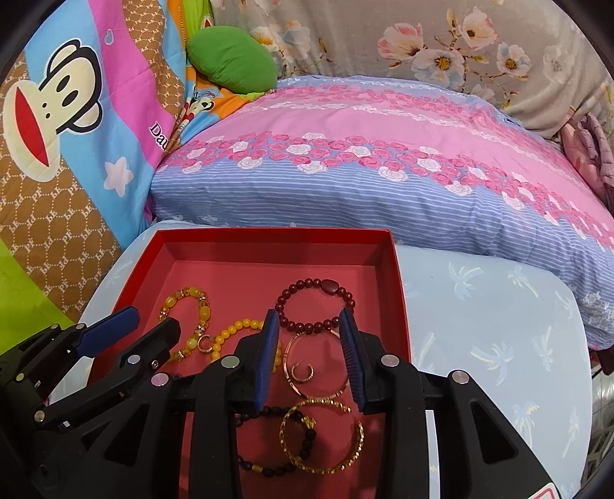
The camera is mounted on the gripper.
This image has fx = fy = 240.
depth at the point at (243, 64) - 53 centimetres
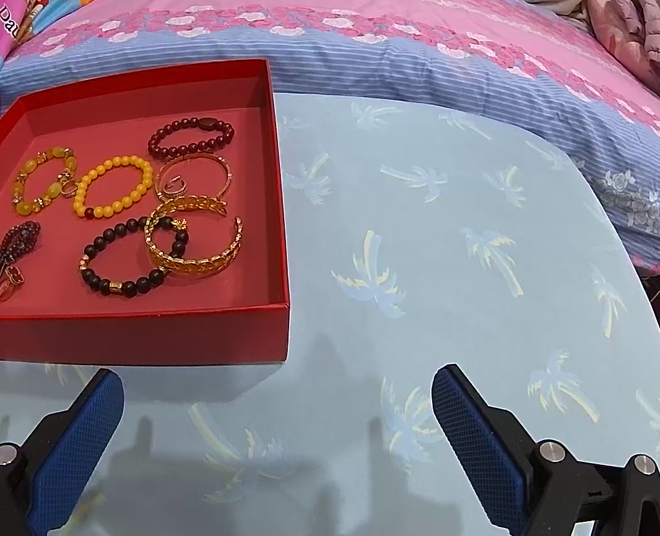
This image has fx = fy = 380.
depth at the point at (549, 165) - 31 centimetres
